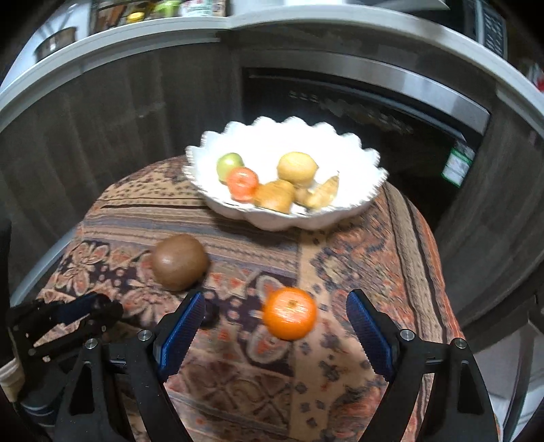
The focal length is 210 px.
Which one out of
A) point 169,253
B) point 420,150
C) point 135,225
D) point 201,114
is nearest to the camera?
point 169,253

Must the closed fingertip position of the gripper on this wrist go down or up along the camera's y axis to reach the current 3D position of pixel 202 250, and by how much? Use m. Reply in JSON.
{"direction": "up", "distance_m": 0.020}

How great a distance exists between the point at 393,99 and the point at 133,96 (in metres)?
0.54

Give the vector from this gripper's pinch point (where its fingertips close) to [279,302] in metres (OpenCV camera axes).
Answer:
(0.003, 0.019, 0.036)

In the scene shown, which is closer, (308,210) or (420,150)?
(308,210)

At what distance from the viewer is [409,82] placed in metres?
0.24

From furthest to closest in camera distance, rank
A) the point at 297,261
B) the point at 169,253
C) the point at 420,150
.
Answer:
1. the point at 420,150
2. the point at 297,261
3. the point at 169,253

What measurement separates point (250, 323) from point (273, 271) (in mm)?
64

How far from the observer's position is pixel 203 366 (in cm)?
15.1

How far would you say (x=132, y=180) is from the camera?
0.35 m

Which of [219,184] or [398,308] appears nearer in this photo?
[398,308]

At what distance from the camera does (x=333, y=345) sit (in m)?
0.17

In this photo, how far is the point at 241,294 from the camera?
20.5 cm

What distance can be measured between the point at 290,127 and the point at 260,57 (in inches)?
9.57

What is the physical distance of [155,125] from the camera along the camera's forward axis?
0.40 meters

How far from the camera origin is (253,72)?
431 millimetres

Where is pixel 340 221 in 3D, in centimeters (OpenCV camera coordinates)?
(9.0, -1.7, 27.8)

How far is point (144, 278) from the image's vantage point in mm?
208

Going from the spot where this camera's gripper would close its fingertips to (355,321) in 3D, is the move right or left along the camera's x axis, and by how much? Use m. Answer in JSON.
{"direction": "right", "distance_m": 0.042}

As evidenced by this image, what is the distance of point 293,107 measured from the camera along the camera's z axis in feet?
1.45

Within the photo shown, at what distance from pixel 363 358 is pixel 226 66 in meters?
0.68

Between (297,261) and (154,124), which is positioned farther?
(154,124)

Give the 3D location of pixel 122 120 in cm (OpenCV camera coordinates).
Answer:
(-33.2, -24.9, 31.9)

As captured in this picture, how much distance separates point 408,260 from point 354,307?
0.19 metres

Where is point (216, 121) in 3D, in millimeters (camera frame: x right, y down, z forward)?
(-170, -332, 538)

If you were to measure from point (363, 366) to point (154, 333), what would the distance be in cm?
17.3

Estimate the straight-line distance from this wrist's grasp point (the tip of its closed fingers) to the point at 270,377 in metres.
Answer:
0.09
